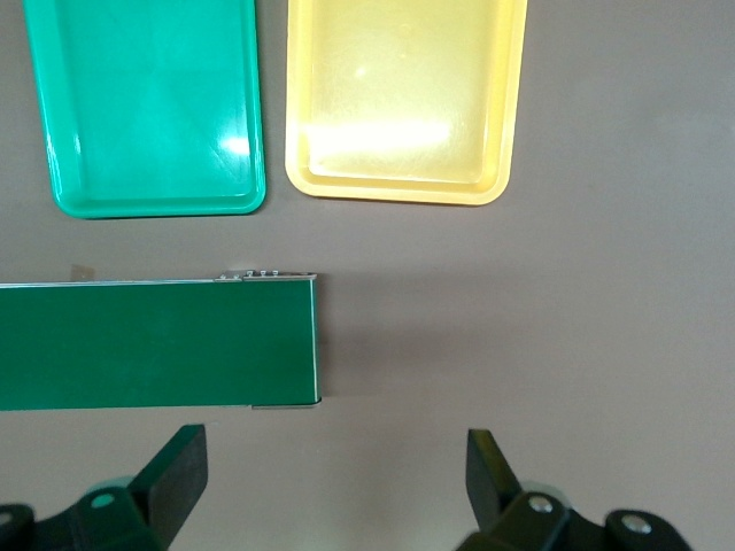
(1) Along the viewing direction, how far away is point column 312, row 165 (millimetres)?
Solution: 546 mm.
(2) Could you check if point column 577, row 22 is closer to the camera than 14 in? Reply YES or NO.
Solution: NO.
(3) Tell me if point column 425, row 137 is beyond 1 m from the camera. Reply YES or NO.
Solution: NO.
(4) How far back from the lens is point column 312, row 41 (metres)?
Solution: 0.520 m.
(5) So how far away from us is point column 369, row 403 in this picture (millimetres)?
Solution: 606 mm.
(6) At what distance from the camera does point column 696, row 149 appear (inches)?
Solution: 21.7 in.
